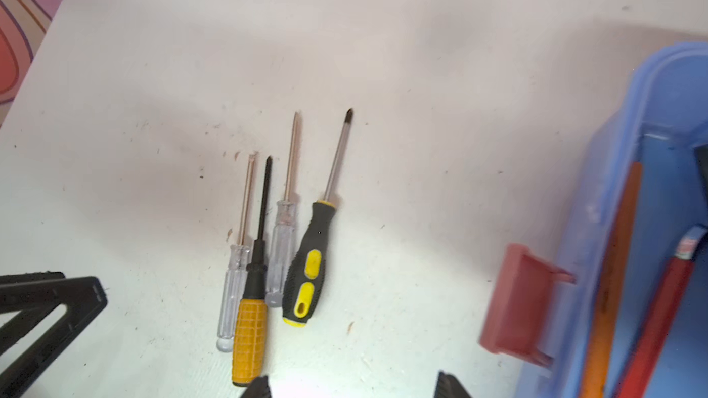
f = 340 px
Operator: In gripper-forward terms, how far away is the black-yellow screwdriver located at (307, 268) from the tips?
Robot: Roughly 13 cm.
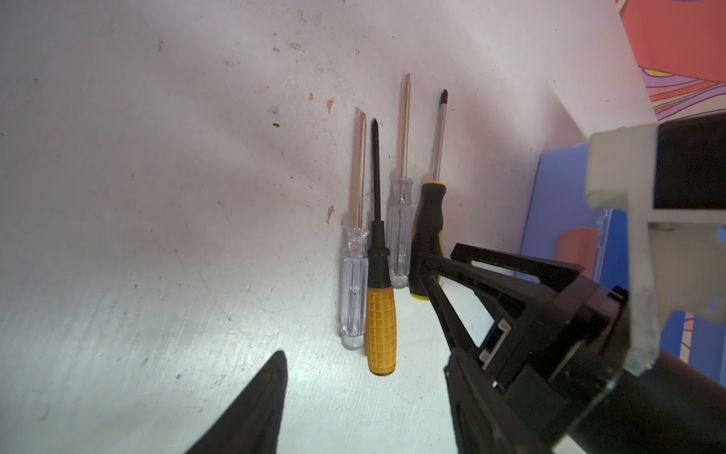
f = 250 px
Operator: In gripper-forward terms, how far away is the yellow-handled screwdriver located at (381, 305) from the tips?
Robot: Roughly 7 cm.
